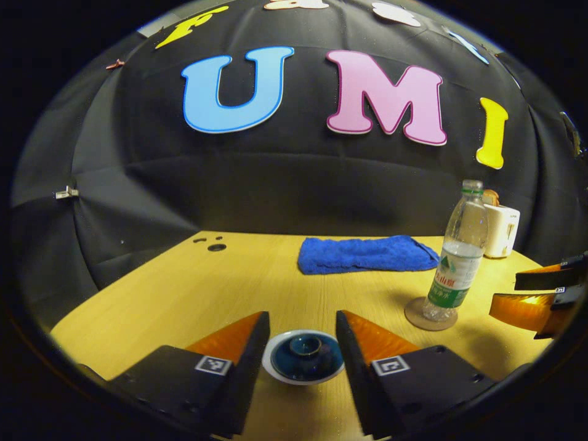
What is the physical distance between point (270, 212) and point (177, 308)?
0.387 m

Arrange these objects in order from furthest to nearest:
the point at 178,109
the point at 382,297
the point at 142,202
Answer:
the point at 142,202, the point at 178,109, the point at 382,297

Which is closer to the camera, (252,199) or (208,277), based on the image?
(208,277)

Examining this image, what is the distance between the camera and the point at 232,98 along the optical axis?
40.5 centimetres

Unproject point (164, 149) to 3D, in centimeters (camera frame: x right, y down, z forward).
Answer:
(-40.2, -25.3, 47.9)

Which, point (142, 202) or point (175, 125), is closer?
point (175, 125)

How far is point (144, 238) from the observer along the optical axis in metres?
0.575

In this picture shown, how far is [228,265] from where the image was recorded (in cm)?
42.2

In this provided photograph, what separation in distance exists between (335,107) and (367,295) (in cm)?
47.3

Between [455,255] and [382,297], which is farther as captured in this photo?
[382,297]

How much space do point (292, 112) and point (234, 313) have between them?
0.499 m

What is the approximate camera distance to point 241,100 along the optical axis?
40.7cm

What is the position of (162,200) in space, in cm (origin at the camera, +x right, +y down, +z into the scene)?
(-45.3, -8.1, 57.0)

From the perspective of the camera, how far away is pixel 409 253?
39.1 centimetres

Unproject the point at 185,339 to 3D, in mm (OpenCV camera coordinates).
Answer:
(-148, 179, 189)

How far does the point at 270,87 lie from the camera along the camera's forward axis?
38.9 cm

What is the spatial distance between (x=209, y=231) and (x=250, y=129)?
1.297 ft

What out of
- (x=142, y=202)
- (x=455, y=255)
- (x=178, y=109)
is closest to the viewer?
(x=455, y=255)

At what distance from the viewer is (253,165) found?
1.630ft

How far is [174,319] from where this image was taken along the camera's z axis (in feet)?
0.738

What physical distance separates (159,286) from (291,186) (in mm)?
419

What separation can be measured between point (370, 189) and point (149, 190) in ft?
2.326

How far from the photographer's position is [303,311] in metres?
0.267
